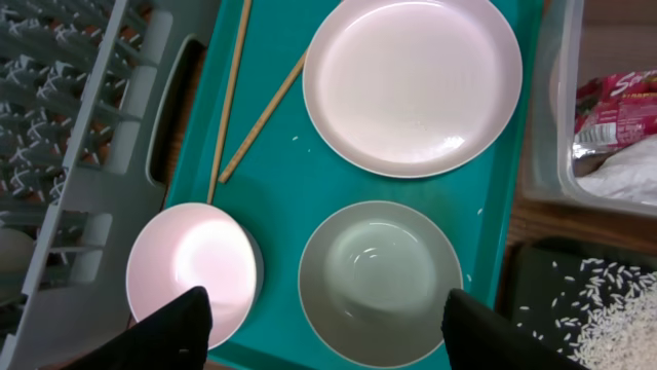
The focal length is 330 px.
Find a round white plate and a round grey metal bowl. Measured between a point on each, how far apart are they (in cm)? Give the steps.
Round white plate: pixel (414, 67), depth ≈ 30.3 cm
Round grey metal bowl: pixel (380, 267), depth ≈ 28.6 cm
Gap across the image ≈ 18.1 cm
Depth gap = 30.3 - 28.6 = 1.7 cm
Distance = √(gap across the image² + depth gap²) = √(18.1² + 1.7²) = 18.2 cm
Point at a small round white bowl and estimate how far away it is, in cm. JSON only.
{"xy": [195, 250], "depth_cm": 31.1}
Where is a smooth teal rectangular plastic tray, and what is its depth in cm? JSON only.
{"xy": [293, 183], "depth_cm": 31.6}
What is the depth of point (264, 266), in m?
0.310
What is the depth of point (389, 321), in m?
0.273
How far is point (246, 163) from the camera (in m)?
0.328
